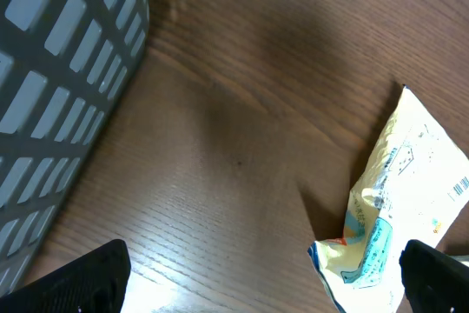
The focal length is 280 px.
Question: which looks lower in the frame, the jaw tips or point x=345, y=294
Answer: point x=345, y=294

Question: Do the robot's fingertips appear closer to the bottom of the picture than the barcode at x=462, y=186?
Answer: yes

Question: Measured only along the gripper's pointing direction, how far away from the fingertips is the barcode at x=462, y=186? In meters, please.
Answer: 0.156 meters

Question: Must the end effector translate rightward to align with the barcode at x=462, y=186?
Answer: yes

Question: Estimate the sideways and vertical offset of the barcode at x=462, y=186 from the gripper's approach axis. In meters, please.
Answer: 0.191 meters to the right; 0.070 meters down

